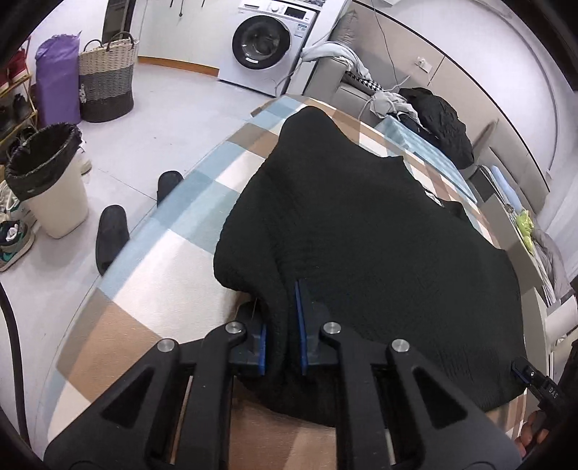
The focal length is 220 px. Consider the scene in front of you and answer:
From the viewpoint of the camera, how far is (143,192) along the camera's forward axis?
792 millimetres

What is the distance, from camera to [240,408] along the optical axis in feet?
0.327

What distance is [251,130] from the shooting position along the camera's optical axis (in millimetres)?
291

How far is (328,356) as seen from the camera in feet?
0.216

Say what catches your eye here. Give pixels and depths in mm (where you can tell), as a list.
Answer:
- lined waste bin [51,177]
- white washing machine [267,40]: 1441 mm
- desk [152,275]: 133 mm
- black knit sweater [361,231]
- woven laundry basket [107,80]

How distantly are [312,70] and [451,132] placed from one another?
1332 mm

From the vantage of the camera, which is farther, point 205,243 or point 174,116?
point 174,116

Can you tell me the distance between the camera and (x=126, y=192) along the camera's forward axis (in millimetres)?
761

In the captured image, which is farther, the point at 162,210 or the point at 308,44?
the point at 308,44

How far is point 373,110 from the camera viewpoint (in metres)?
1.456

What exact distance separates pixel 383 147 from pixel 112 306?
20.45 inches

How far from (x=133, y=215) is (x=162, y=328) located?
781 mm

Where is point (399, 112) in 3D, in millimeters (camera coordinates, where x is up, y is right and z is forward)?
(903, 905, 1387)

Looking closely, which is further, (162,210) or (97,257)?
(97,257)

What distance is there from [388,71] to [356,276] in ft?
8.956

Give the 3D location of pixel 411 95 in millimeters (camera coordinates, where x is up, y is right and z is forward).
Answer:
(1152, 1114, 1433)

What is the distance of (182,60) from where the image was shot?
5.734 ft

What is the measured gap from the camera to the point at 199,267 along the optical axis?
0.487ft
